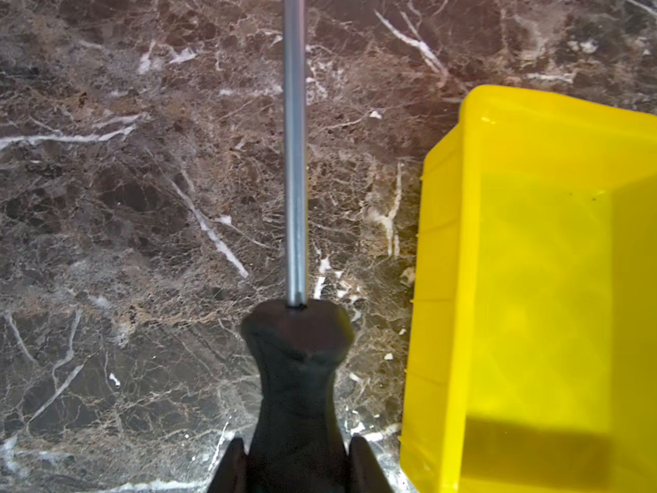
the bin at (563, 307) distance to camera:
0.279 meters
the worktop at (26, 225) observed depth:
0.222 meters
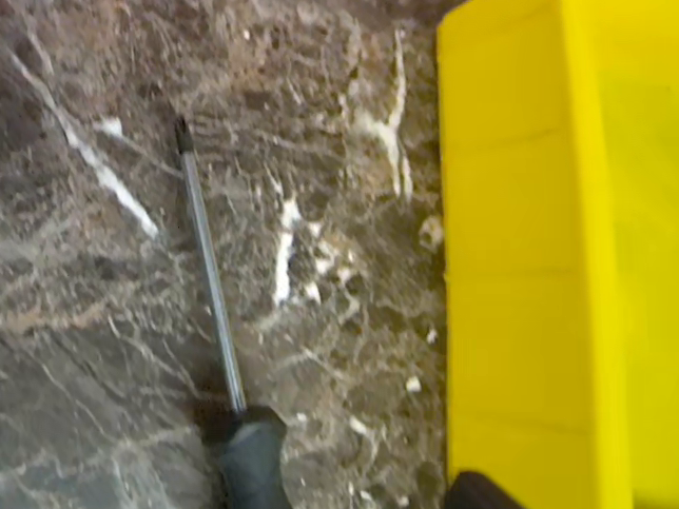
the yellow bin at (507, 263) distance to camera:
0.292 meters
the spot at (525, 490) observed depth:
0.281 meters
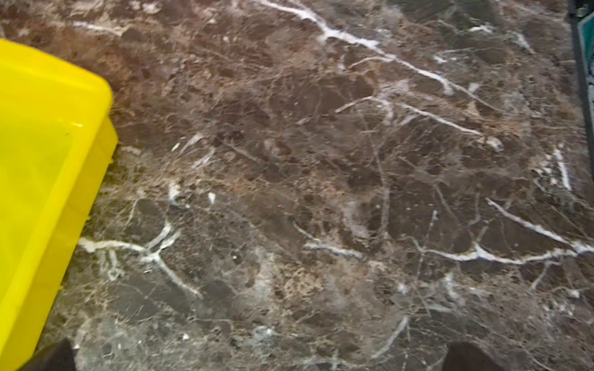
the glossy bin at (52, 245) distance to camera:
0.199 meters
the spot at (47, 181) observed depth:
0.253 meters
